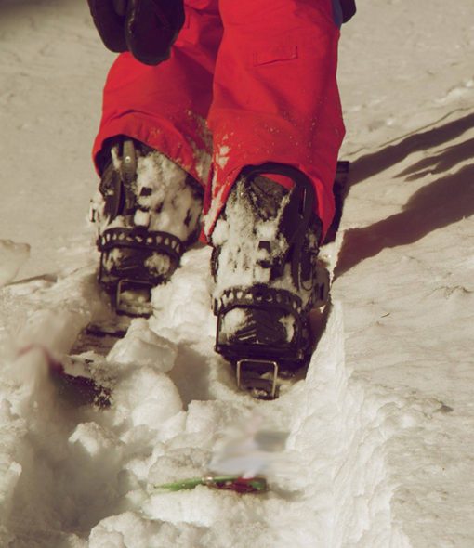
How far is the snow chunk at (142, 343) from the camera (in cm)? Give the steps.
Edge pixels: (126, 333), (170, 370)
Actual span ≈ 7.2 cm
Span in pixels = sqrt((170 - 126)^2 + (370 - 333)^2) = 57 px
Focal length ≈ 2560 px
Depth = focal length * actual span / span in pixels = 2560 * 7.2 / 57 = 323.4 cm
